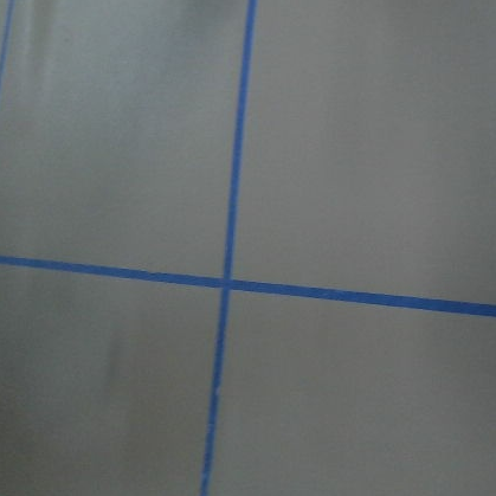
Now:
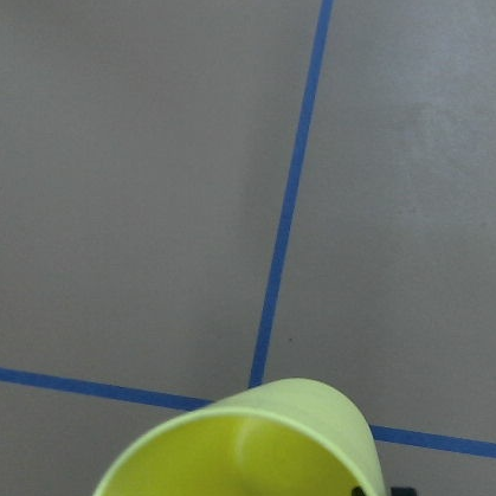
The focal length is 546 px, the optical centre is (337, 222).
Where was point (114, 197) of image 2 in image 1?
[490, 126]
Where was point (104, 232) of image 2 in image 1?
[487, 161]
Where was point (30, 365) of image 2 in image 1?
[437, 291]
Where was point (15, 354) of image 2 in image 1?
[421, 282]
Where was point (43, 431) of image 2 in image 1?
[461, 350]
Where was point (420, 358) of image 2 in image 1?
out of view
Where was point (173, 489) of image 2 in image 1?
out of view
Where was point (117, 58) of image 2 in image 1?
out of view
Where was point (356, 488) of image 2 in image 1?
out of view
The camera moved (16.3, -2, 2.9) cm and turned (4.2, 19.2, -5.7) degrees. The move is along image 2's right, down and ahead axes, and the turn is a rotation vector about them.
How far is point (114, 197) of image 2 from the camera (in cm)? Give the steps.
In image 1: (490, 126)
Lens distortion: small
Without the rotation = (490, 126) rotated by (-4.2, -19.2, 5.7) degrees = (309, 176)
Shift in x = 309 − 114 = 195 px
Pixels from centre = 309 − 337 = -28 px
Depth = (focal length × move right − pixels from centre × move ahead) ÷ shift = (546 × 16.3 − (-28) × 2.9) ÷ 195 = (8899.8 − (-81.2)) ÷ 195 = 8981 ÷ 195 = 46.1 cm
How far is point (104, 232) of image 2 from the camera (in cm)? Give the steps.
In image 1: (487, 161)
Lens distortion: small
Without the rotation = (487, 161) rotated by (-4.2, -19.2, 5.7) degrees = (303, 209)
Shift in x = 303 − 104 = 199 px
Pixels from centre = 303 − 337 = -34 px
Depth = (focal length × move right − pixels from centre × move ahead) ÷ shift = (546 × 16.3 − (-34) × 2.9) ÷ 199 = (8899.8 − (-98.6)) ÷ 199 = 8998.4 ÷ 199 = 45.2 cm
